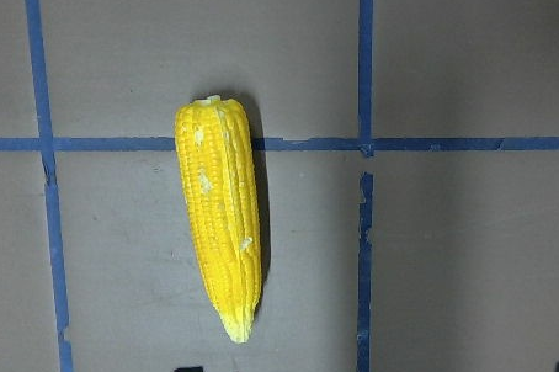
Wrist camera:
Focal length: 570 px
The estimate for the length of the corn is 0.18 meters.
The true width of the corn is 0.05 meters.
The camera is separated from the corn by 0.38 meters.
